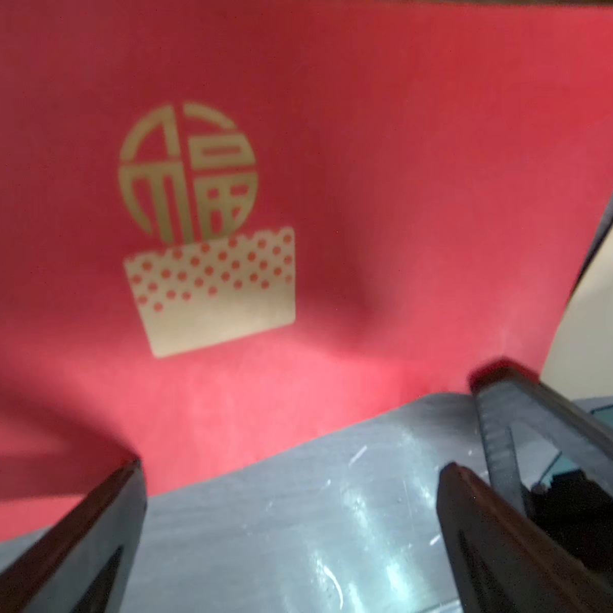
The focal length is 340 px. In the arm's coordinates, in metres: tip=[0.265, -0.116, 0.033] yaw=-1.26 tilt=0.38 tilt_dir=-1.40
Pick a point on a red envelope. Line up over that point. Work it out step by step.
Red envelope: at (18, 147)
Going straight down, the gripper lands at: (264, 442)
Error right in the picture ≈ -0.037 m
Error up in the picture ≈ 0.083 m
Picture right, in the arm's axes = (cos(yaw), sin(yaw)) = (cos(-1.26), sin(-1.26)) = (0.306, -0.952)
Picture up, in the arm's axes = (-sin(yaw), cos(yaw)) = (0.952, 0.306)
Move = error right × picture right + error up × picture up = -0.037 × (0.306, -0.952) + 0.083 × (0.952, 0.306) = (0.068, 0.061) m
Target = tip + move = (0.265, -0.116) + (0.068, 0.061) = (0.333, -0.055) m
Length of the move = √(0.068² + 0.061²) = 0.091 m
Lined up before the move (within 0.02 m)? 0.091 ≥ 0.02, so no
